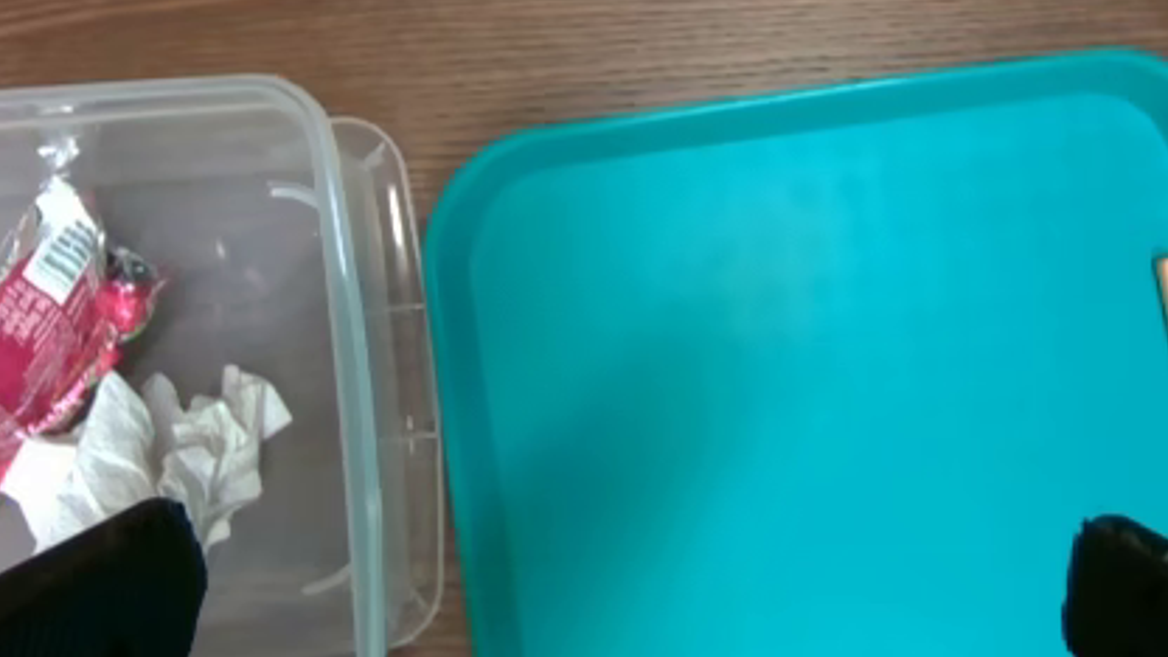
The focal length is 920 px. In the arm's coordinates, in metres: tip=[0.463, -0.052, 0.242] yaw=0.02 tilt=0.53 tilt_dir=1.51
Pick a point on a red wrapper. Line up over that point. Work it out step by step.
Red wrapper: at (12, 352)
Going straight down, the gripper lands at: (599, 365)
Gap right in the image ~ -0.194 m
Gap up in the image ~ 0.005 m
Image right, in the arm's axes = (cos(yaw), sin(yaw)) = (cos(0.02), sin(0.02)) = (1.000, 0.020)
Image up, in the arm's axes = (-sin(yaw), cos(yaw)) = (-0.020, 1.000)
Move = gap right * image right + gap up * image up = -0.194 * (1.000, 0.020) + 0.005 * (-0.020, 1.000) = (-0.194, 0.001) m
Target = tip + move = (0.463, -0.052) + (-0.194, 0.001) = (0.269, -0.051) m
Distance to move = sqrt((-0.194)**2 + 0.001**2) = 0.194 m
Lined up to begin with (within 0.02 m)? 0.194 >= 0.02, so no
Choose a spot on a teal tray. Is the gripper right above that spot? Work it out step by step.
Teal tray: at (812, 391)
Going straight down, the gripper lands at: (599, 365)
Gap right in the image ~ 0.080 m
Gap up in the image ~ -0.009 m
Image right, in the arm's axes = (cos(yaw), sin(yaw)) = (cos(0.02), sin(0.02)) = (1.000, 0.020)
Image up, in the arm's axes = (-sin(yaw), cos(yaw)) = (-0.020, 1.000)
Move = gap right * image right + gap up * image up = 0.080 * (1.000, 0.020) + (-0.009) * (-0.020, 1.000) = (0.080, -0.007) m
Target = tip + move = (0.463, -0.052) + (0.080, -0.007) = (0.543, -0.059) m
Distance to move = sqrt(0.080**2 + (-0.007)**2) = 0.080 m
Lined up (within 0.02 m)? 0.080 >= 0.02, so no
